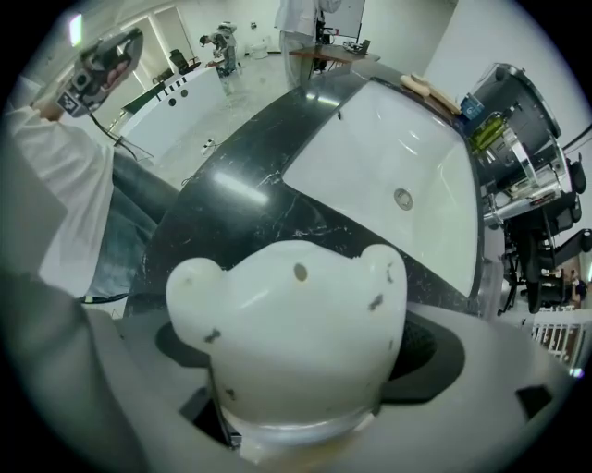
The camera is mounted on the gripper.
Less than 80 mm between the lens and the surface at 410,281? Nope
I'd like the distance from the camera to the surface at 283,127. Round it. I'd say 15 cm.
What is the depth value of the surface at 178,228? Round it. I'd estimate 12 cm.
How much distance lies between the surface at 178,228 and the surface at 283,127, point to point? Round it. Straight line: 17 cm.
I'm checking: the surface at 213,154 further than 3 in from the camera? Yep
